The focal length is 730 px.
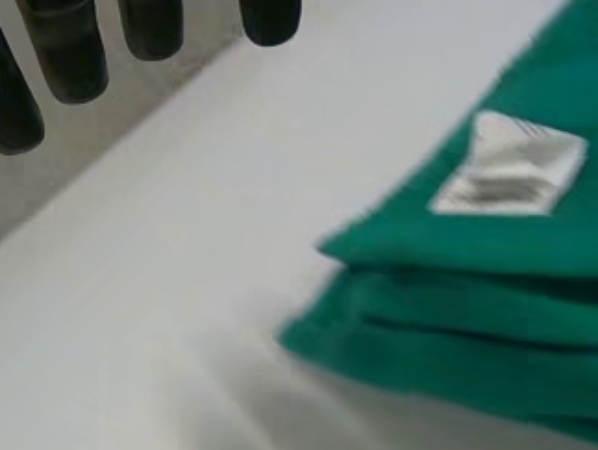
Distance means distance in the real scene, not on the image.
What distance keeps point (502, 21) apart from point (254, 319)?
0.224 meters

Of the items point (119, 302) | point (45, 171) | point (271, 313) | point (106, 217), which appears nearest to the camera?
point (271, 313)

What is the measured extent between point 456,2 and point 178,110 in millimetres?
274

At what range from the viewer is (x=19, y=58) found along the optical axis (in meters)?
0.652

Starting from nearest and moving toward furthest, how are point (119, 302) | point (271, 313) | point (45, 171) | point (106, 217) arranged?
point (271, 313), point (119, 302), point (106, 217), point (45, 171)

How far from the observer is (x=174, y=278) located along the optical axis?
36.5 cm

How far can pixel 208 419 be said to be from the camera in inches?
10.00

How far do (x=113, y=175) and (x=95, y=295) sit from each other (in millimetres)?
215

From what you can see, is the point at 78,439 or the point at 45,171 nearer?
the point at 78,439

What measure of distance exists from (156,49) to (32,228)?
49.3 cm

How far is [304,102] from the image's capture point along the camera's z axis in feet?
1.534

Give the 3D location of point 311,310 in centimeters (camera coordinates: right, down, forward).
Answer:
(0.5, 3.3, 27.4)

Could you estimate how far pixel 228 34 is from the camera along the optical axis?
2.406 ft

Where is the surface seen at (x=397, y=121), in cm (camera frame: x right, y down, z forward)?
(4.9, -5.1, 37.1)

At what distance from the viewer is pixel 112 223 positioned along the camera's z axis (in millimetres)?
502

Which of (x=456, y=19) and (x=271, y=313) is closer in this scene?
(x=271, y=313)

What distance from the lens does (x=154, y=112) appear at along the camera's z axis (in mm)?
699

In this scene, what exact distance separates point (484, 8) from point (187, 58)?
36.0cm

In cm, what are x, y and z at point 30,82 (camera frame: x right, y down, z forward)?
(-23.9, -12.5, 66.0)

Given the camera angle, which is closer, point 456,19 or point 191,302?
point 191,302

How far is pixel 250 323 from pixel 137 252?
0.157 m

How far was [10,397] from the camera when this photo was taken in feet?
1.213

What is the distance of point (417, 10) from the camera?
1.621 ft
